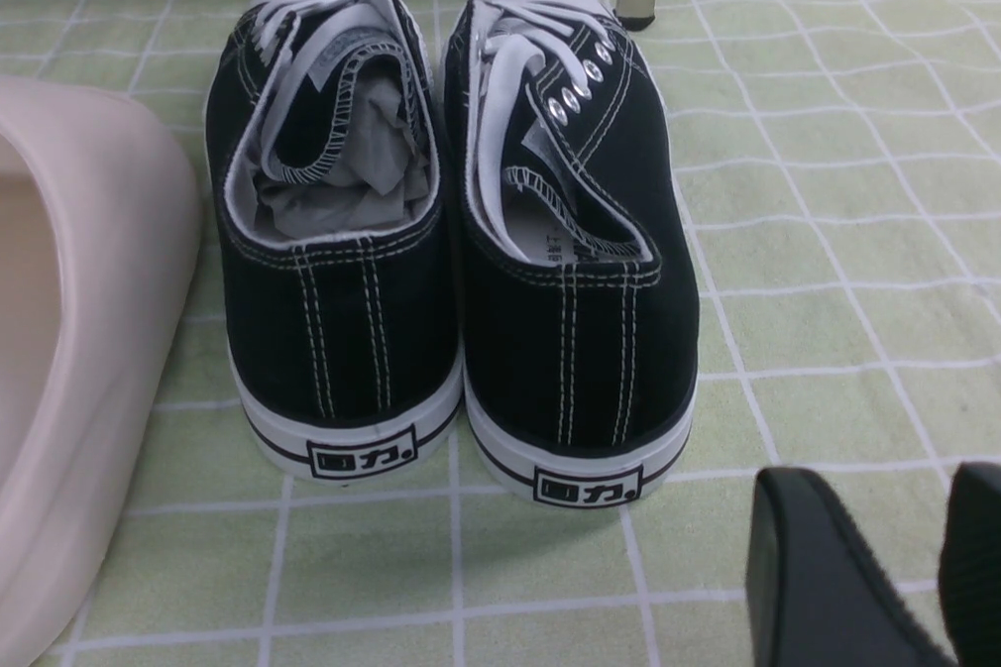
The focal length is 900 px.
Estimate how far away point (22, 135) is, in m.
0.23
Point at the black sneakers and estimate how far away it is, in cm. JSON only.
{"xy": [450, 352], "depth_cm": 24.9}
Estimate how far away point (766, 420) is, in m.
0.28
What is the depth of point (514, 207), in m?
0.23
